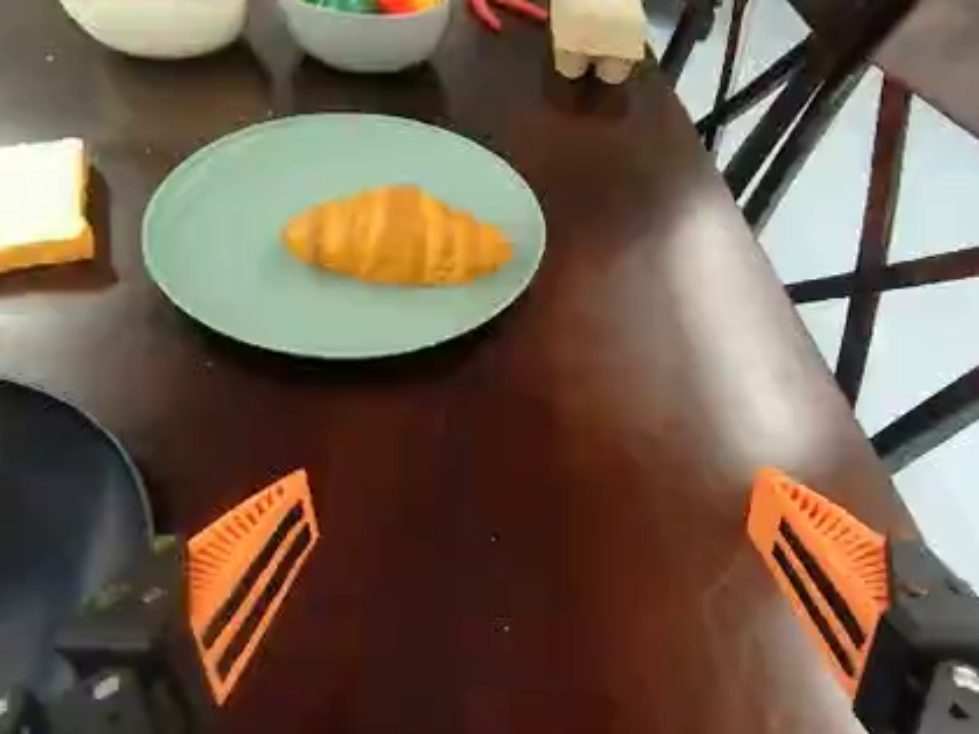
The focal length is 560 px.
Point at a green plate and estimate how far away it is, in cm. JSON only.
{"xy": [208, 273], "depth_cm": 33.4}
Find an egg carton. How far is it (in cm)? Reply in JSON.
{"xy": [600, 22], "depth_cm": 55.1}
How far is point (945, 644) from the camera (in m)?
0.108
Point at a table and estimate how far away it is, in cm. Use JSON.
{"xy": [532, 730], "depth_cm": 22.1}
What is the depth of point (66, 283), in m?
0.330
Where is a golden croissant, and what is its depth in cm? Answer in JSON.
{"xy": [395, 238], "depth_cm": 33.9}
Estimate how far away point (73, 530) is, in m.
0.237
